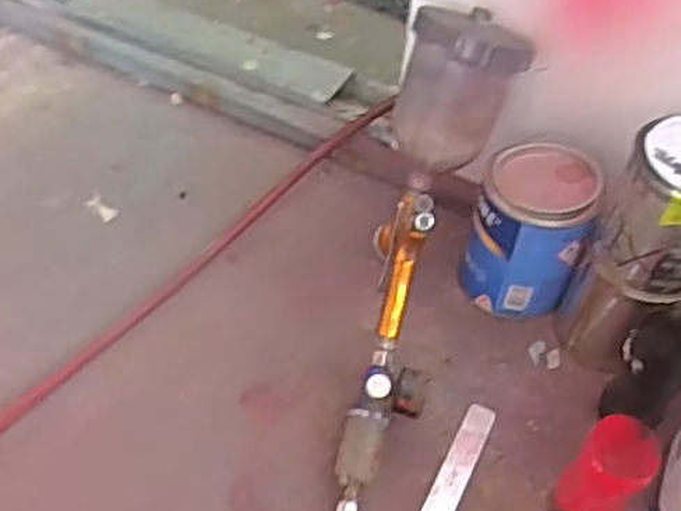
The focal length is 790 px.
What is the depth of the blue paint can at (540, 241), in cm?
76.0
